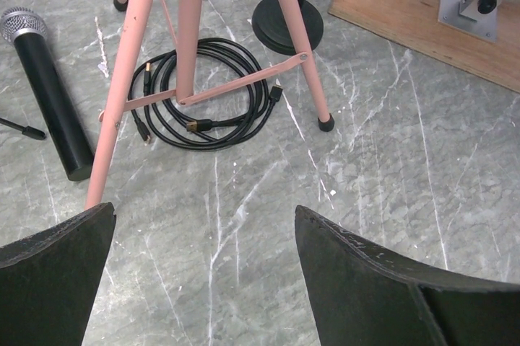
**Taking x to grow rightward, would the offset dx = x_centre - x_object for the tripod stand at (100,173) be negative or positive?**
positive

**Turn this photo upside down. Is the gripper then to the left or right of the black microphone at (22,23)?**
left

